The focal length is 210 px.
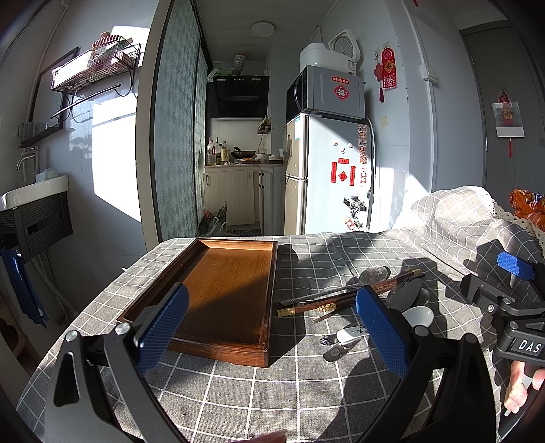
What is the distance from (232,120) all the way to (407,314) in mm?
2667

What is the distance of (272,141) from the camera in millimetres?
2123

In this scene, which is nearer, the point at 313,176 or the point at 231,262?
the point at 231,262

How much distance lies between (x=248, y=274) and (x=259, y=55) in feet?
9.189

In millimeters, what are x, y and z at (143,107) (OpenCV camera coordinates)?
(-469, -434, 575)

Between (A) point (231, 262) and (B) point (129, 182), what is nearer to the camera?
(A) point (231, 262)

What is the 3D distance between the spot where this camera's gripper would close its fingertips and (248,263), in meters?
0.241

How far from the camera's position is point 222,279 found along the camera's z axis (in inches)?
12.22

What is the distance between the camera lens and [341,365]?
0.165 metres

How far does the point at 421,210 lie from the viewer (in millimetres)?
485

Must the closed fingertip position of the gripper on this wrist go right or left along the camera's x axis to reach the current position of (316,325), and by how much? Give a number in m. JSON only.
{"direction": "right", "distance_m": 0.055}

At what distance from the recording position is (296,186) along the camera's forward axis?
96.9cm

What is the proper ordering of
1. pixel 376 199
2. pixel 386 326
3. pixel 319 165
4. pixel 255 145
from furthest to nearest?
pixel 255 145 → pixel 376 199 → pixel 319 165 → pixel 386 326

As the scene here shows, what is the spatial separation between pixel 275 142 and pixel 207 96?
43.08 inches

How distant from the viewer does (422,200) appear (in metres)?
0.487

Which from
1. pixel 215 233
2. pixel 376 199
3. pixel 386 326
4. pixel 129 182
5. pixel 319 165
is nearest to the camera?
pixel 386 326

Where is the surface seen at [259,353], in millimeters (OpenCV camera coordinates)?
(-10, 115, 163)

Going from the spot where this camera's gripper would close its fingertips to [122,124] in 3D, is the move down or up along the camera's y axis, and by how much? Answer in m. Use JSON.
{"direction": "up", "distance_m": 0.388}

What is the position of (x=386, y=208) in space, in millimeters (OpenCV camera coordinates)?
(577, -87, 929)

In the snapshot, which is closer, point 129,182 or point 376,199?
point 129,182

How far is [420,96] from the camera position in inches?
25.25

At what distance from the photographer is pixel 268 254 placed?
39.8 centimetres

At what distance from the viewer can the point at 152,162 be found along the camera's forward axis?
0.802m

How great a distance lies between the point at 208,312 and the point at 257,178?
201.7 cm

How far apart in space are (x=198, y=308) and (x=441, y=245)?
0.494 metres

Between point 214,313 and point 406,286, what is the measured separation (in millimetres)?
272

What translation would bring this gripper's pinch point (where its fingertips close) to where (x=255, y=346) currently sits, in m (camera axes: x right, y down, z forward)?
(-0.013, 0.074, 0.035)
